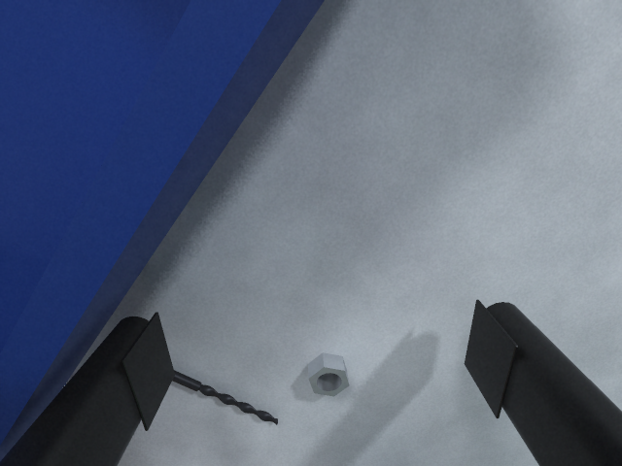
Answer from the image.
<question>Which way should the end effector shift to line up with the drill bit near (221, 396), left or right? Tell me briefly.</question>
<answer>Going by the photo, left.</answer>
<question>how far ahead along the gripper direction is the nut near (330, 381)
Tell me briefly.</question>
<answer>Still 1.0 cm.</answer>
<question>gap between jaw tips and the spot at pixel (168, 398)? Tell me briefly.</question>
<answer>6.9 cm in a straight line.</answer>
